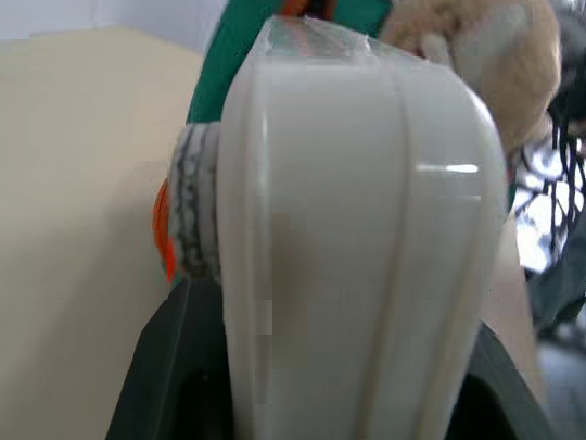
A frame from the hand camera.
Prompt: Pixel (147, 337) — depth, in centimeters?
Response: Estimated at 6.9 cm.

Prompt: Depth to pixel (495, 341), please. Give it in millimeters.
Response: Around 74 mm.

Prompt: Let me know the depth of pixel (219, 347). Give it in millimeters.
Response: Estimated at 64 mm.

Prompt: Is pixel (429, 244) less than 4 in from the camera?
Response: Yes.

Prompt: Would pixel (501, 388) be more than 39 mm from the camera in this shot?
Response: Yes.

